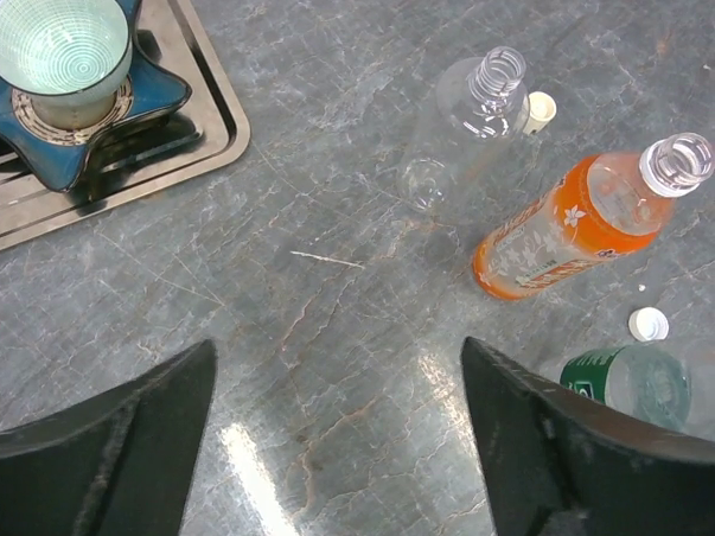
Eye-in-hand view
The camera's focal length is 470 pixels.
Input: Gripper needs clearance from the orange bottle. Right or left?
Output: Left.
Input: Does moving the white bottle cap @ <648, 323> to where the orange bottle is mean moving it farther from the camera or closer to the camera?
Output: Closer.
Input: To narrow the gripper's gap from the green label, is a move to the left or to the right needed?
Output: Right.
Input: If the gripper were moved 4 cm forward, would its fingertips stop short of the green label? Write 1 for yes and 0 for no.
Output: 1
